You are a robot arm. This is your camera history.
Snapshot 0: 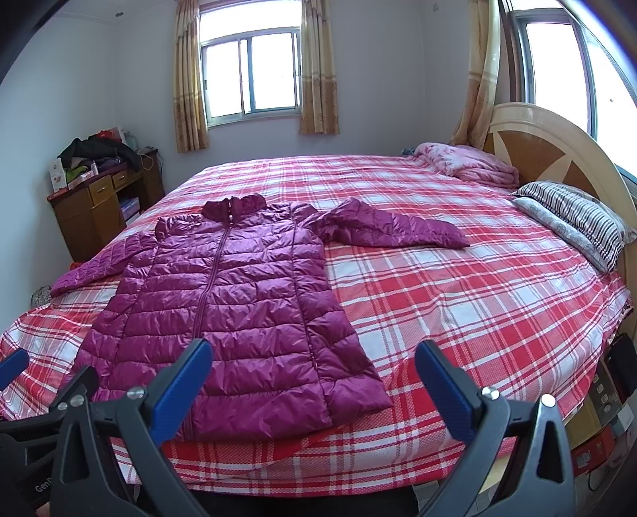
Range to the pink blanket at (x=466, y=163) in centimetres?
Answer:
~97.6 cm
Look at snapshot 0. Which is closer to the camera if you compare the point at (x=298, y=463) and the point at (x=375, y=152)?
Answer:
The point at (x=298, y=463)
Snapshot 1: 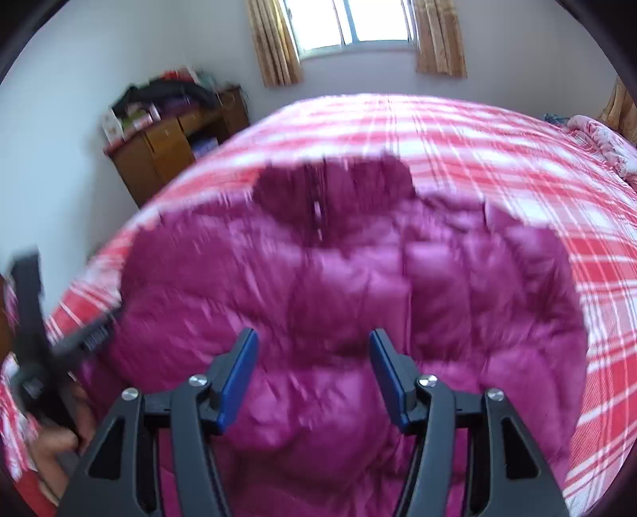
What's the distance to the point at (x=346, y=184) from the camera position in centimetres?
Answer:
~22.5 cm
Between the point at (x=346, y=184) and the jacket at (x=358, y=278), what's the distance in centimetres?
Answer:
~11.1 cm
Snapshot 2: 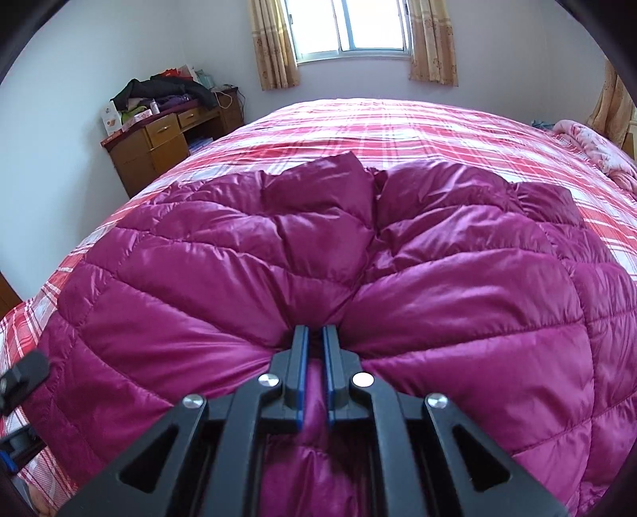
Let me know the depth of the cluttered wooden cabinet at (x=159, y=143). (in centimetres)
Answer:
~117.2 cm
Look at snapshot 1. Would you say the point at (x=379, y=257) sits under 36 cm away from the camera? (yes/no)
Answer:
Yes
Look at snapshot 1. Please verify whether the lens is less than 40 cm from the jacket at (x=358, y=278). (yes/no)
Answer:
Yes
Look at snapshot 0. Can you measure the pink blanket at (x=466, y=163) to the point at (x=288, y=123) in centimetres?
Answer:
~163.0 cm
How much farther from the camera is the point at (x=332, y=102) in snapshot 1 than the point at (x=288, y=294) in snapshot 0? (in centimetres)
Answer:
51.3 cm
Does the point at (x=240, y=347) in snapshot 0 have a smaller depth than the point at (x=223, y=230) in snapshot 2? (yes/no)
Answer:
No
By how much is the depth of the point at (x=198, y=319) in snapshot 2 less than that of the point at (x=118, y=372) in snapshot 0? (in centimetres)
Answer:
11.5 cm
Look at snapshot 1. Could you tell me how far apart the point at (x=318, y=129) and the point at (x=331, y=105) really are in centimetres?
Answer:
~40.0 cm
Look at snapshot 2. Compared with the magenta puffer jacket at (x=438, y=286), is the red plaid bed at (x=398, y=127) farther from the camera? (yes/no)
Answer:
Yes
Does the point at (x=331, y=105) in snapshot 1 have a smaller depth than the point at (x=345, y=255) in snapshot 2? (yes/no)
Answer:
No
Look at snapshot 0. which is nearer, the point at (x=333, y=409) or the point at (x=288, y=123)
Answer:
The point at (x=333, y=409)
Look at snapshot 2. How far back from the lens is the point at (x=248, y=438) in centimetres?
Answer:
~5.2 cm
